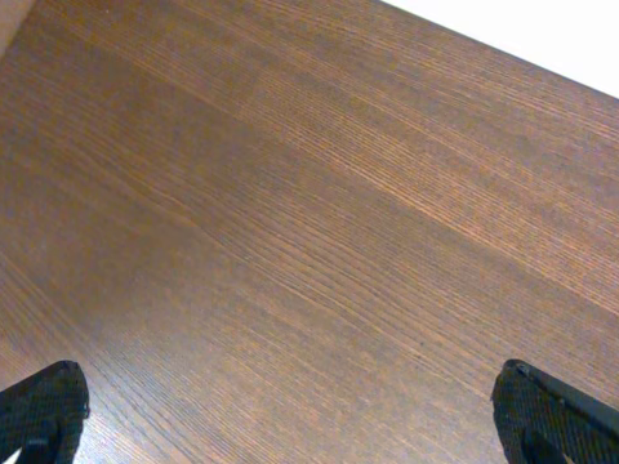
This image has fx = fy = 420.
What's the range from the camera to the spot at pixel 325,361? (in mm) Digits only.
331
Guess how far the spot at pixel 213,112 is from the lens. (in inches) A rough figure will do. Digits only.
15
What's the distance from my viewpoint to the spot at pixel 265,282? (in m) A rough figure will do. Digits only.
0.35
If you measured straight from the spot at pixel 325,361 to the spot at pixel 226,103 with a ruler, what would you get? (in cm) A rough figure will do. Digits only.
24
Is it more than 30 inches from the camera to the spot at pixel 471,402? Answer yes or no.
No
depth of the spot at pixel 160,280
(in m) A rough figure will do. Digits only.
0.36
